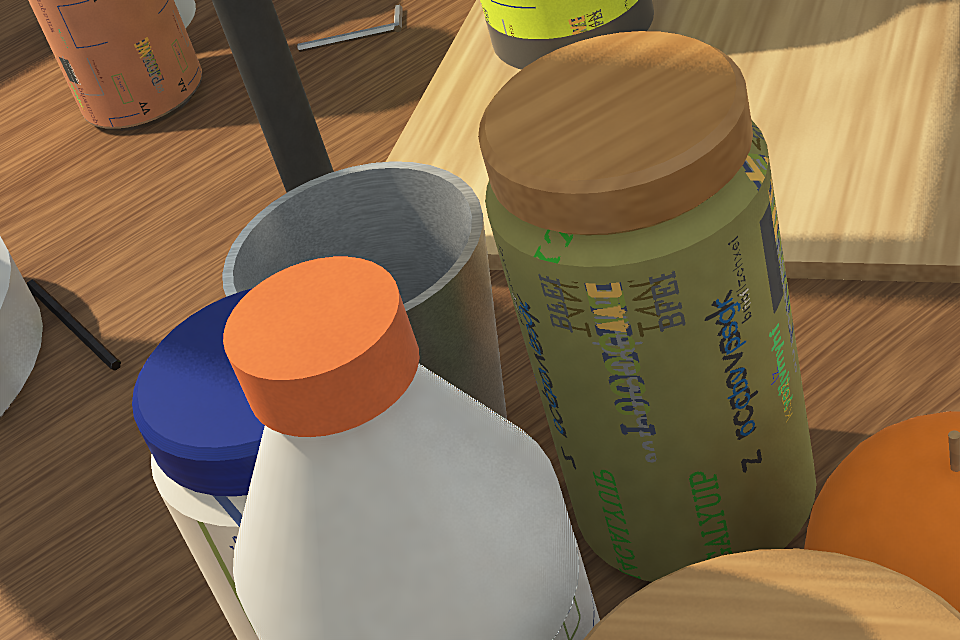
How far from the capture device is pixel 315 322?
26.5cm

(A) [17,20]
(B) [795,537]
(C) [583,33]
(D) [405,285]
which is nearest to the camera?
(B) [795,537]

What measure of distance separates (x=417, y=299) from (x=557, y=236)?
0.222 feet

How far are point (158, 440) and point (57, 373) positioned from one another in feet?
0.742

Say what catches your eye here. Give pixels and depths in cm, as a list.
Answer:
- hex key (356, 34): 67.9 cm

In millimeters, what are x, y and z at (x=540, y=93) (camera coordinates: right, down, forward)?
(14, -51, 370)

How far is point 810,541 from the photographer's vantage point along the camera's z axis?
368mm

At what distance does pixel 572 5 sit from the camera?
59.3 centimetres

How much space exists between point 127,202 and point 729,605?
0.404 meters

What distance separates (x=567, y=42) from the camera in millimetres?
604

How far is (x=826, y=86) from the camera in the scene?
0.566 meters

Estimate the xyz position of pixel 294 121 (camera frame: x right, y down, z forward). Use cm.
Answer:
(-5.9, -6.3, 51.8)

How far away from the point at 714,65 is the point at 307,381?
0.486ft

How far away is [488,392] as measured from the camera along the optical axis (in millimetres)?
455

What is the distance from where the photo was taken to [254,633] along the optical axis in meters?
0.377

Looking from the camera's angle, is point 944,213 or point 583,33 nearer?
point 944,213

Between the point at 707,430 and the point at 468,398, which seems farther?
the point at 707,430

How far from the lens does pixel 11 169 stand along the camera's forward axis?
667 mm
